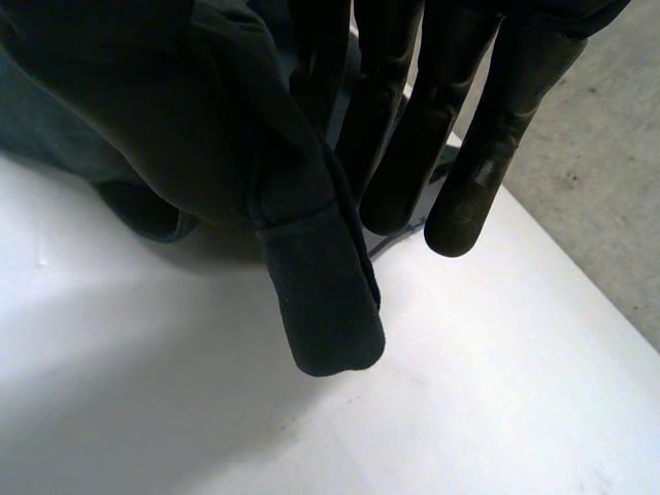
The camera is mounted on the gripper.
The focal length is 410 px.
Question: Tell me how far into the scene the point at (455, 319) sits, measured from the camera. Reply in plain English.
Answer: The estimated depth of the point at (455, 319) from the camera is 29.2 cm.

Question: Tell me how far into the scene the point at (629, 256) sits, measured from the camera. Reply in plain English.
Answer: The estimated depth of the point at (629, 256) from the camera is 54.5 cm.

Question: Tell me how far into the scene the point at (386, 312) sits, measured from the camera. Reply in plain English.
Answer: The estimated depth of the point at (386, 312) from the camera is 25.1 cm.

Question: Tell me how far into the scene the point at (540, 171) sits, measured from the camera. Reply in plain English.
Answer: The estimated depth of the point at (540, 171) from the camera is 59.6 cm.

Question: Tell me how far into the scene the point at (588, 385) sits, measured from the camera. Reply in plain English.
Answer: The estimated depth of the point at (588, 385) from the camera is 34.5 cm.

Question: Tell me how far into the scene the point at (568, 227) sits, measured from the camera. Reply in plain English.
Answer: The estimated depth of the point at (568, 227) from the camera is 58.4 cm.

